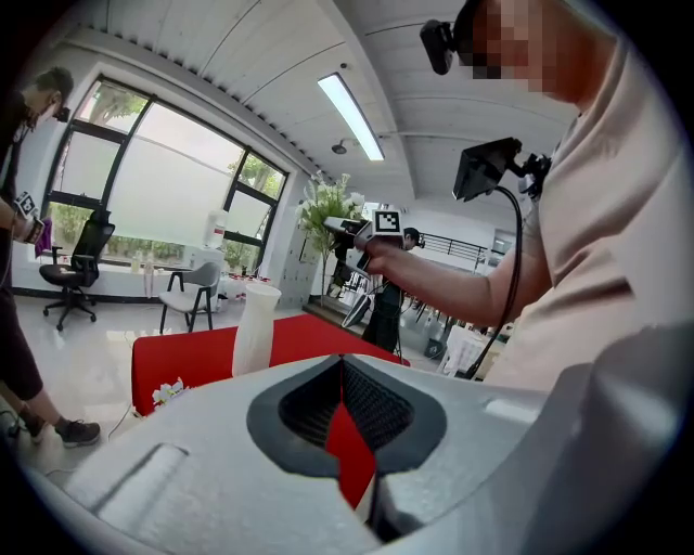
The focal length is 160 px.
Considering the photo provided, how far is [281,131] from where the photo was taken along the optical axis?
2044 mm

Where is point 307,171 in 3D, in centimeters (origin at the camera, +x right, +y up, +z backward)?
(-70.0, 200.3, -286.0)

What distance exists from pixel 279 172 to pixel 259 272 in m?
2.02

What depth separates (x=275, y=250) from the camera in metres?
2.77

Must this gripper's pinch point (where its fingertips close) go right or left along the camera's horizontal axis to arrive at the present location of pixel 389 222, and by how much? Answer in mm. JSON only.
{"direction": "right", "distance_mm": 89}

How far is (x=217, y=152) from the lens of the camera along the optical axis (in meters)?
1.81

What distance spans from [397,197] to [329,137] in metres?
1.72

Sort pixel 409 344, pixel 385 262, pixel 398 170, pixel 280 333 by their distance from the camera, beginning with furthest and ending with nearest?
pixel 409 344 > pixel 398 170 > pixel 280 333 > pixel 385 262

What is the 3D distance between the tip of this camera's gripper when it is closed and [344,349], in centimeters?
61.2

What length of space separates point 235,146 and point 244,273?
2.16m

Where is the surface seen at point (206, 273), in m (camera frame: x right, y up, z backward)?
(-1.408, 0.005, -1.404)

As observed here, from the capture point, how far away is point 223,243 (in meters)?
2.45

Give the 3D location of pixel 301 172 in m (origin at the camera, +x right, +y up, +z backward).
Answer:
(-0.810, 1.993, -2.870)

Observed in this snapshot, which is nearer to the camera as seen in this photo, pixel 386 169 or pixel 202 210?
pixel 202 210

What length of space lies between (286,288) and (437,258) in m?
6.20

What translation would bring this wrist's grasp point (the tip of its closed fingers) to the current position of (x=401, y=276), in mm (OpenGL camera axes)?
(110, 48, -210)

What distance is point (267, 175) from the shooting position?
264.5cm

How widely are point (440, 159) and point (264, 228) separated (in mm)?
3198

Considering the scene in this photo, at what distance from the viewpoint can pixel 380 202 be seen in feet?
10.51

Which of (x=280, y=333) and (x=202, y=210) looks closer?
(x=280, y=333)

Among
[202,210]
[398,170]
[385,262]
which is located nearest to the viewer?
[385,262]

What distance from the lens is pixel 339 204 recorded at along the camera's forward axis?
39.6 centimetres

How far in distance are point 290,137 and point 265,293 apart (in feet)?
9.97

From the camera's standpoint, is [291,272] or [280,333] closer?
[280,333]

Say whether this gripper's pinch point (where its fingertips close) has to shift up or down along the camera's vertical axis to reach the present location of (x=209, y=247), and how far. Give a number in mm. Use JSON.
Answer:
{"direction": "up", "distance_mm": 389}

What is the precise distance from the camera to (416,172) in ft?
7.60

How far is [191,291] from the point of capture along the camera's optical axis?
1.42m
